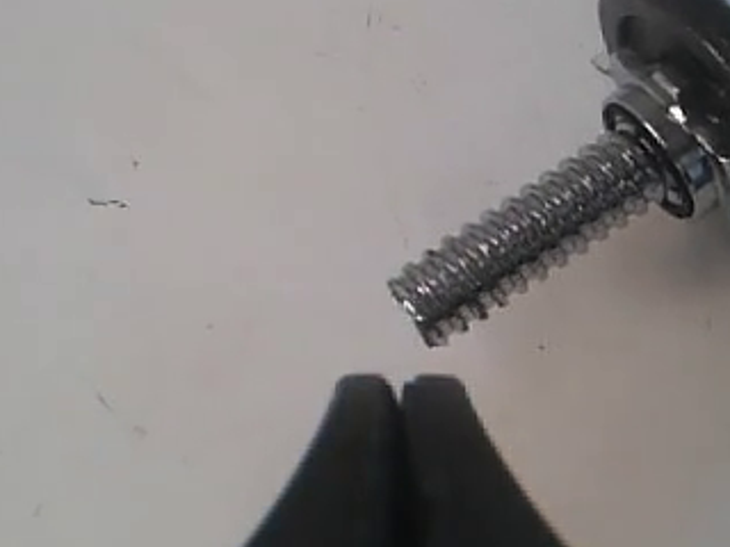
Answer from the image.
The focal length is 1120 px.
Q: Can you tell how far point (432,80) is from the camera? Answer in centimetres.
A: Roughly 37.2 centimeters.
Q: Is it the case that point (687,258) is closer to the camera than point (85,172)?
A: Yep.
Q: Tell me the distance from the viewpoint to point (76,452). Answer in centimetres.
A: Roughly 34.5 centimeters.
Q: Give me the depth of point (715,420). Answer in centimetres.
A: Roughly 31.2 centimeters.
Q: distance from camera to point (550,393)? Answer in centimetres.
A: Roughly 32.5 centimeters.
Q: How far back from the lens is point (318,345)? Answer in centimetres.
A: Roughly 34.3 centimeters.
